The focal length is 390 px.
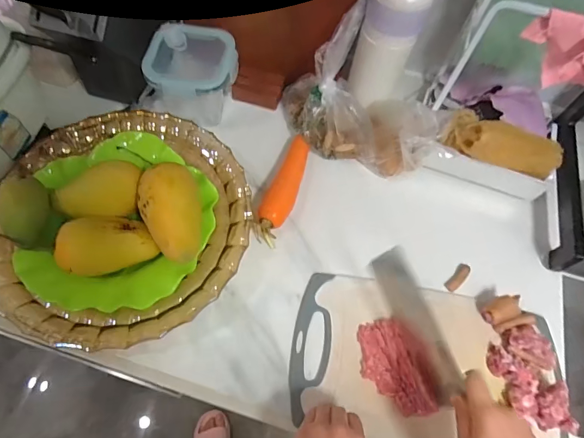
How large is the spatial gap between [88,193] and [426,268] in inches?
19.65

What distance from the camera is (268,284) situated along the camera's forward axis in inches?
21.96

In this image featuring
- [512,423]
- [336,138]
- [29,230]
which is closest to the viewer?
[512,423]

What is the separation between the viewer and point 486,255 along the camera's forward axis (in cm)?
62.6

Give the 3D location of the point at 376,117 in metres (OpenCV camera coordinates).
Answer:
(0.134, -0.163, 0.632)

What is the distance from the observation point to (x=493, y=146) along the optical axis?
573 millimetres

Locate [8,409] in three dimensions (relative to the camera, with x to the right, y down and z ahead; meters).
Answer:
(-0.927, 0.624, 1.232)

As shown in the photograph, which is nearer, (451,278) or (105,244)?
(105,244)

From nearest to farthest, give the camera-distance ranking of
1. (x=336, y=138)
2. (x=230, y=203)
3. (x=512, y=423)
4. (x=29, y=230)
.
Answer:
(x=512, y=423), (x=29, y=230), (x=230, y=203), (x=336, y=138)

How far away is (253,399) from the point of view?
489mm

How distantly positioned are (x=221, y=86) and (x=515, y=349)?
0.557 metres

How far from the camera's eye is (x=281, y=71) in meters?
0.649

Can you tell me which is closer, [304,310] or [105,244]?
[105,244]

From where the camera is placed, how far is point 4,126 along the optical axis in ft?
1.747

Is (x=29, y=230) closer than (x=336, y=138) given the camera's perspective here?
Yes

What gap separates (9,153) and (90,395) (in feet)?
3.317

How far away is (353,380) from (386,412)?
2.11 inches

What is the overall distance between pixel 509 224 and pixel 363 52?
0.363 m

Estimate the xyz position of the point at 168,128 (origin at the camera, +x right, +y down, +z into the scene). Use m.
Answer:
(-0.200, -0.145, 0.621)

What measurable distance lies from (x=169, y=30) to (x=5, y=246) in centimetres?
40.4

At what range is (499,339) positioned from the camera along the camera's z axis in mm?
543

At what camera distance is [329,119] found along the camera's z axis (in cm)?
61.6

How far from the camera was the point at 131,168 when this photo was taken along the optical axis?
571mm
